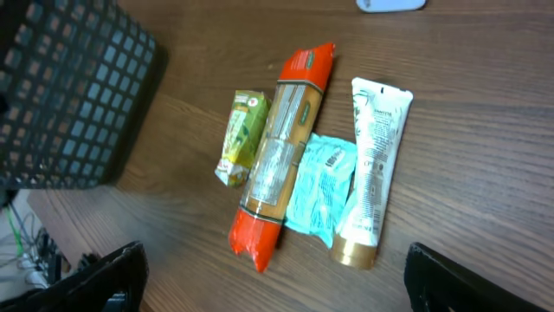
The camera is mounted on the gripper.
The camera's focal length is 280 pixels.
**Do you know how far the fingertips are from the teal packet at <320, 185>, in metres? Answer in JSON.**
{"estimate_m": 0.249}

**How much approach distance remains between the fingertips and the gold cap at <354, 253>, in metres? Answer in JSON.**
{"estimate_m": 0.149}

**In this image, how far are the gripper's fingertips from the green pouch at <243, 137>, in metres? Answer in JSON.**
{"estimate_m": 0.316}

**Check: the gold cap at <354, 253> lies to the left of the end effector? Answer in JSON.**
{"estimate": false}

